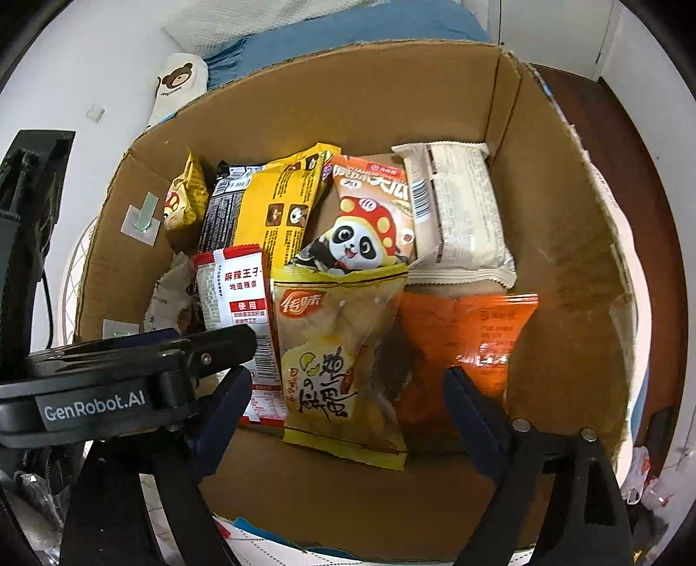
the camera and the point at (437, 274) more than 6.7 centimeters apart?
yes
Could you estimate how far the yellow egg-cracker bag at (342, 348) is from the camera? A rough figure will do.
That's 13 centimeters.
distance from camera to the point at (525, 244)? A rough figure will do.
13 centimeters.
The orange panda sunflower-seed bag at (370, 227) farther than the shiny orange packet at (473, 343) by? A rough figure will do.
The gap is 4 centimeters.
Looking at this photo, what's the depth of the matte cream pillow-shaped wrapper at (457, 217)? A rough figure will do.
Estimated at 14 centimeters.
